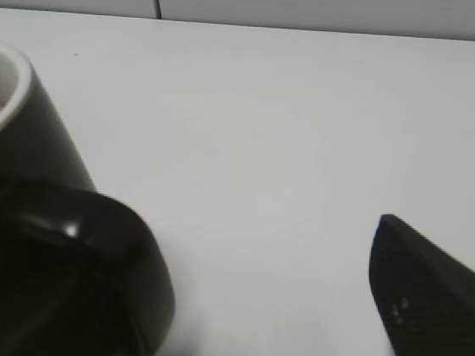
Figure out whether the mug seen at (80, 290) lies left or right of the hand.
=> In this image, the mug seen at (80, 290) sits on the gripper's left.
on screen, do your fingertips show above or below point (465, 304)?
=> In the shot, the fingertips are above point (465, 304).
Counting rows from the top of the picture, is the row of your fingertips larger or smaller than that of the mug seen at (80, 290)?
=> The row number is smaller for the fingertips.
